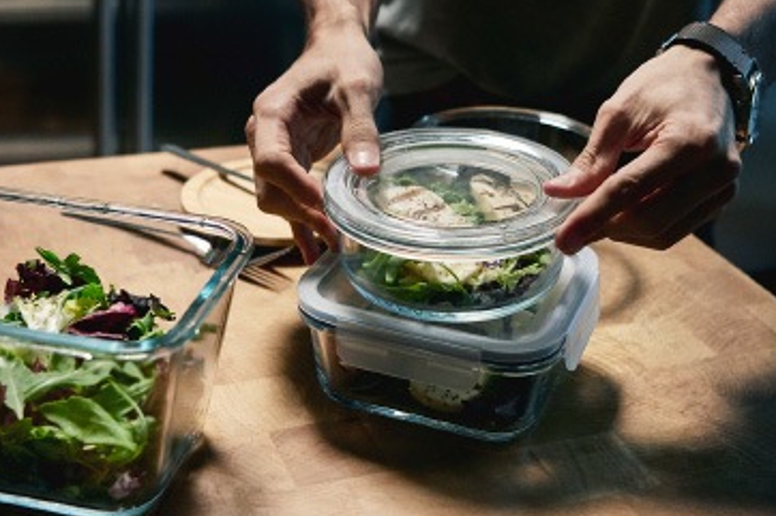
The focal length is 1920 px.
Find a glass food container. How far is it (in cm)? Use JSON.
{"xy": [449, 354], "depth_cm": 97.1}
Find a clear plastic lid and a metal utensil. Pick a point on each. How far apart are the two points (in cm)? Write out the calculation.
Clear plastic lid: pixel (457, 339), depth ≈ 96.6 cm
Metal utensil: pixel (204, 249), depth ≈ 109.8 cm
Difference in the image plane ≈ 14.6 cm
Depth difference = 109.8 - 96.6 = 13.2 cm
Distance = √(difference in the image plane² + depth difference²) = √(14.6² + 13.2²) = 19.7 cm
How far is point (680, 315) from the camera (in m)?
1.14
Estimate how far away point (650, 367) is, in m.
1.08
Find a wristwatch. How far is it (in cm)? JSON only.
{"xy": [732, 73], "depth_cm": 109.6}
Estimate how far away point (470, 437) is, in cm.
100.8
